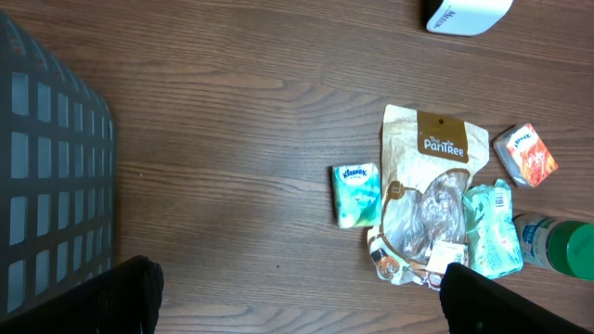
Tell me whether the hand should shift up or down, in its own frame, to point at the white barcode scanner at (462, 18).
up
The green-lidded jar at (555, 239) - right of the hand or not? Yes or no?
yes
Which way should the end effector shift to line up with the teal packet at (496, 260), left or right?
right
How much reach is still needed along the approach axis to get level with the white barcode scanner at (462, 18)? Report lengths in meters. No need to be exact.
0.36
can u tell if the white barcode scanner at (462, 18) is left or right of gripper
right
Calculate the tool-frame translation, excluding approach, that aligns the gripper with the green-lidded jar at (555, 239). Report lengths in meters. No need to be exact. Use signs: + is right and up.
0.31, -0.16
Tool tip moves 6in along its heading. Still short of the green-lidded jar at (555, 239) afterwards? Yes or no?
yes
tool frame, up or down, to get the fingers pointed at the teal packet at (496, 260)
down
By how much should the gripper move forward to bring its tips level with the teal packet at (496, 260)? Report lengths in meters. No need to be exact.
0.22
